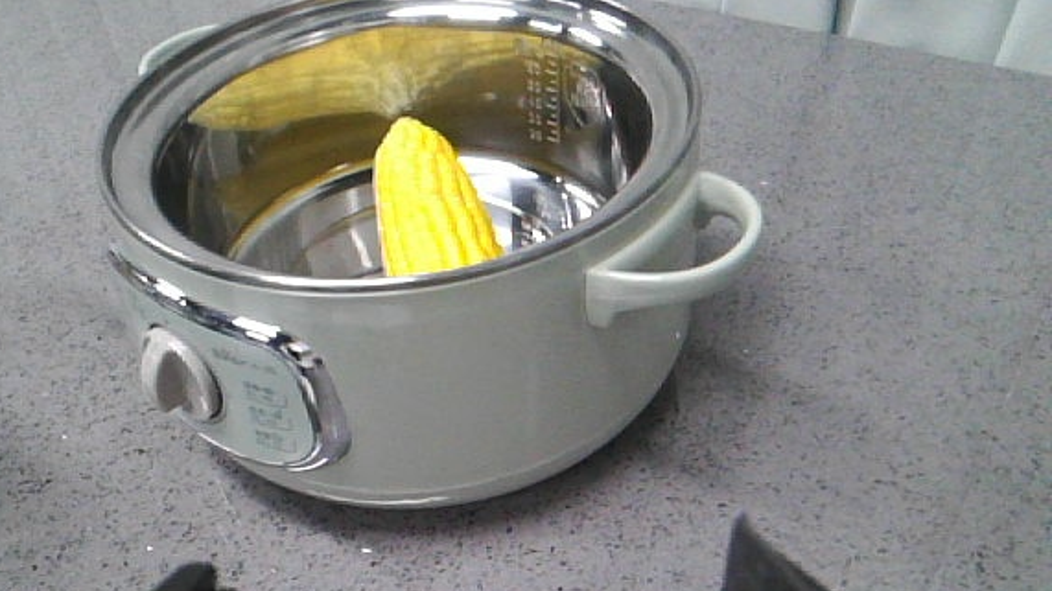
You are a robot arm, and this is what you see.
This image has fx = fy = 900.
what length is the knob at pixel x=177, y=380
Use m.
0.037 meters
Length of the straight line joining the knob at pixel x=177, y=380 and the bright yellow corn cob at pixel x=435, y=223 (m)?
0.120 meters
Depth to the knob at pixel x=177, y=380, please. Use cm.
33.1 centimeters
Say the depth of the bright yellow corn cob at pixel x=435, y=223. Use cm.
37.2 centimeters
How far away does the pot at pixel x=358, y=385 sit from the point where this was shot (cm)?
31.0 centimeters
